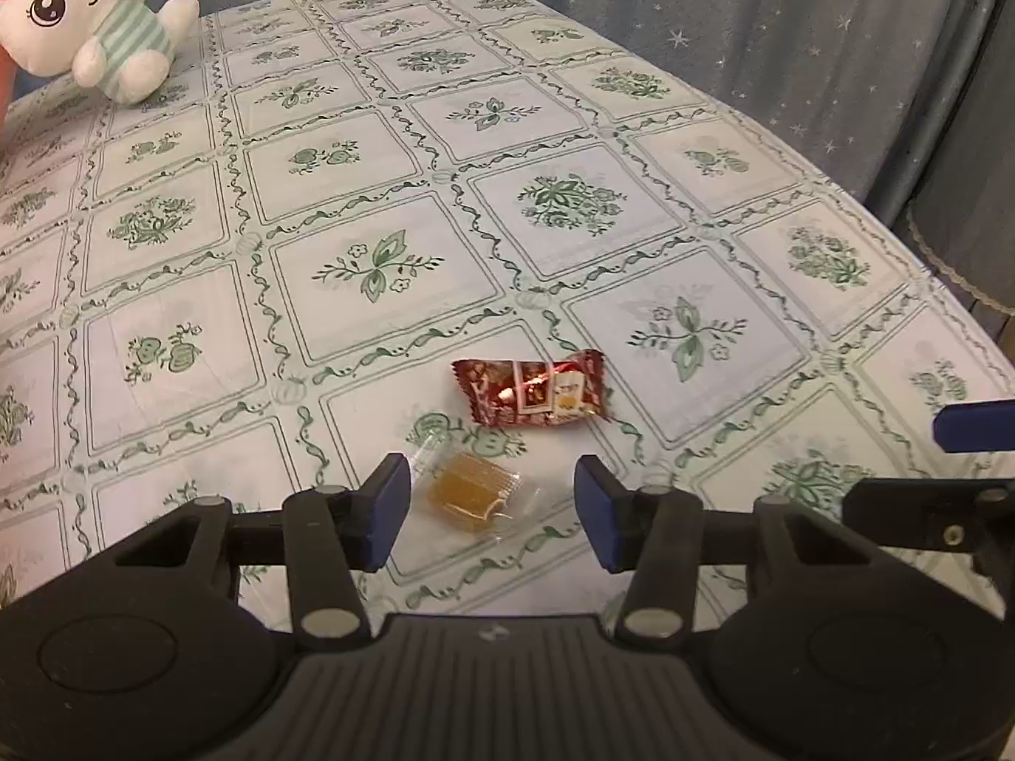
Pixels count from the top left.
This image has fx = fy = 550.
Q: Which appears later when sweeping across the photo from right to left, the white bunny plush or the red snack packet at <534, 391>?
A: the white bunny plush
B: the red snack packet
A: A
Q: If this photo were printed on thin paper and held up to a light, would the red snack packet at <534, 391> look to the left or right of the white bunny plush when seen from the back?
A: left
B: right
A: A
Q: Would it be correct to say the red snack packet at <534, 391> sits farther from the lens than the white bunny plush?
A: no
B: yes
A: A
